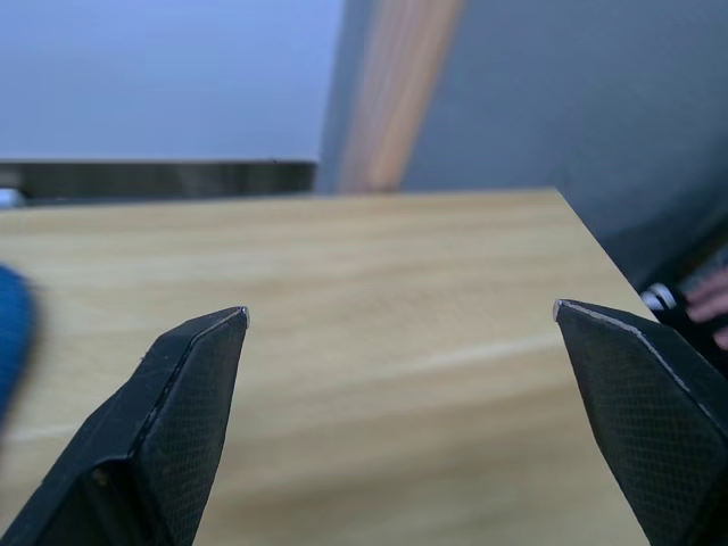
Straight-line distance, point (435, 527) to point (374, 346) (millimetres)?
65 mm
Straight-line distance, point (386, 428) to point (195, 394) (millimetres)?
94 mm
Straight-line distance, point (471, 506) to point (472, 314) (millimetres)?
78 mm
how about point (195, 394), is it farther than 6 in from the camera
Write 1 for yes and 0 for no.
0
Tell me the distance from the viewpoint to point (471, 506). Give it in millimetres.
Point (471, 506) sits about 139 mm away.
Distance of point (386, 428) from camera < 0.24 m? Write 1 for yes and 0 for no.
1
